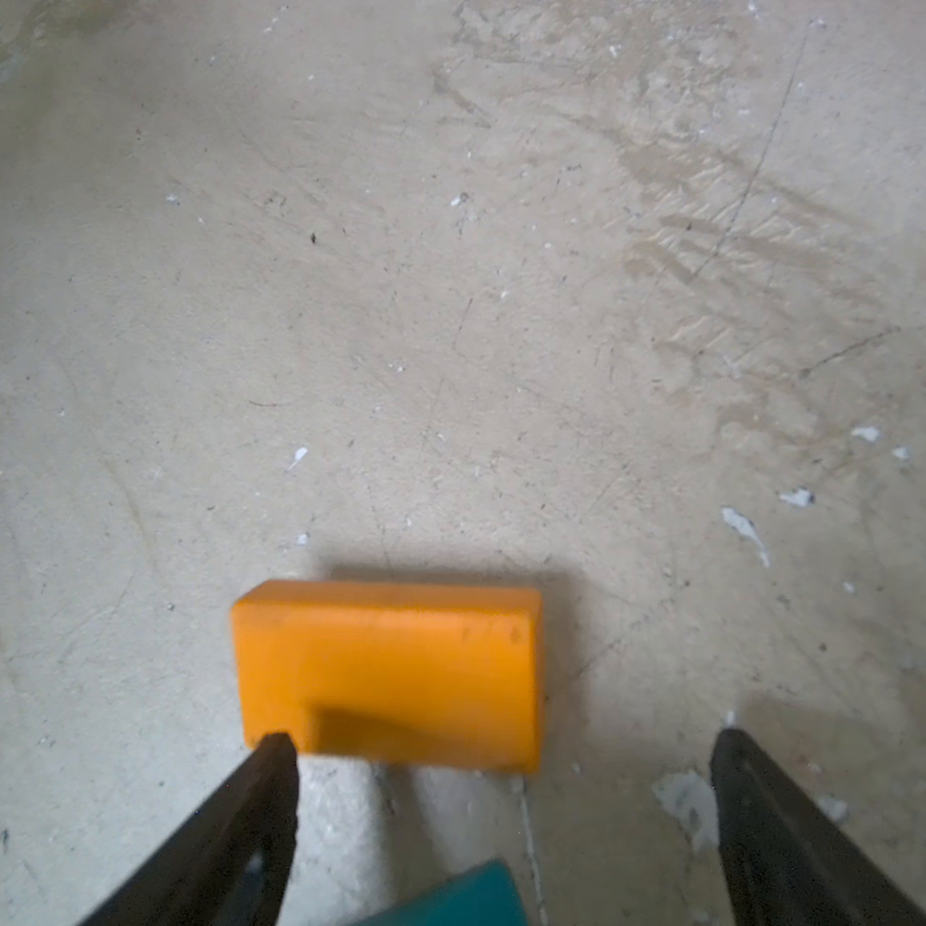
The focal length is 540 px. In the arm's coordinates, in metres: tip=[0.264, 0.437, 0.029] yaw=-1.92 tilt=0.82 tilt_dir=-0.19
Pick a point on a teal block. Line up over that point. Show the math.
Teal block: at (442, 903)
Spot straight below the gripper: (496, 763)
Gap right in the picture ≈ -0.011 m
Gap up in the picture ≈ -0.022 m
Picture right, in the arm's axes = (cos(yaw), sin(yaw)) = (cos(-1.92), sin(-1.92)) = (-0.342, -0.940)
Picture up, in the arm's axes = (-sin(yaw), cos(yaw)) = (0.940, -0.342)
Move = gap right · picture right + gap up · picture up = -0.011 · (-0.342, -0.940) + (-0.022) · (0.940, -0.342) = (-0.017, 0.018) m
Target = tip + move = (0.264, 0.437) + (-0.017, 0.018) = (0.247, 0.455) m
Length of the move = √((-0.017)² + 0.018²) = 0.025 m
Lined up already (within 0.02 m)? 0.025 ≥ 0.02, so no
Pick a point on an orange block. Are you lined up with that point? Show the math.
Orange block: at (390, 673)
Spot straight below the gripper: (496, 763)
Gap right in the picture ≈ -0.019 m
Gap up in the picture ≈ 0.013 m
Picture right, in the arm's axes = (cos(yaw), sin(yaw)) = (cos(-1.92), sin(-1.92)) = (-0.342, -0.940)
Picture up, in the arm's axes = (-sin(yaw), cos(yaw)) = (0.940, -0.342)
Move = gap right · picture right + gap up · picture up = -0.019 · (-0.342, -0.940) + 0.013 · (0.940, -0.342) = (0.019, 0.013) m
Target = tip + move = (0.264, 0.437) + (0.019, 0.013) = (0.283, 0.450) m
Length of the move = √(0.019² + 0.013²) = 0.023 m
Lined up (within 0.02 m)? 0.023 ≥ 0.02, so no
